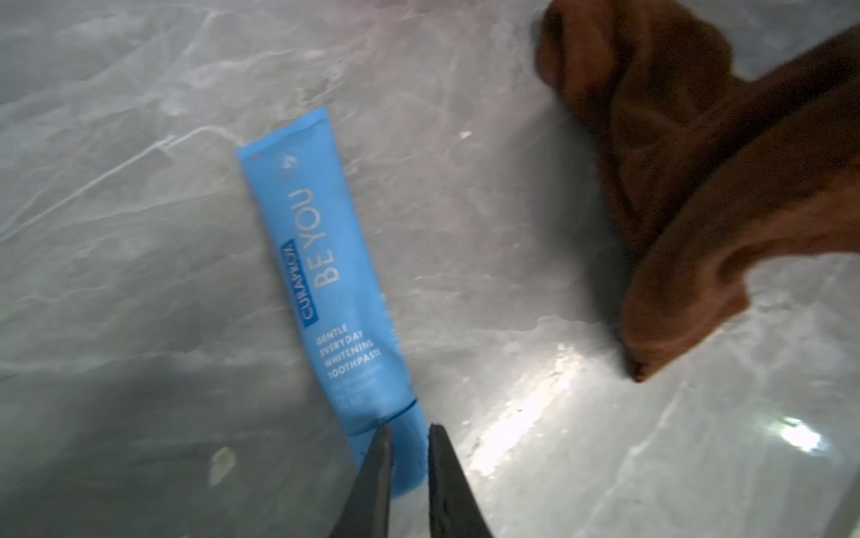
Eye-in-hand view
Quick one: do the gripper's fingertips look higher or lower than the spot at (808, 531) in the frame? The gripper's fingertips are higher in the frame.
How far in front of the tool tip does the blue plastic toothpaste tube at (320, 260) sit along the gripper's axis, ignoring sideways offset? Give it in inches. Something like 1.6 inches.
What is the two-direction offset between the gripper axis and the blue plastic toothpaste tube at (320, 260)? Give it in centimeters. It's 3.7 centimeters left and 3.9 centimeters up in the gripper's frame.
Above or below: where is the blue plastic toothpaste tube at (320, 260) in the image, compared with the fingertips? In the image, the blue plastic toothpaste tube at (320, 260) is above the fingertips.
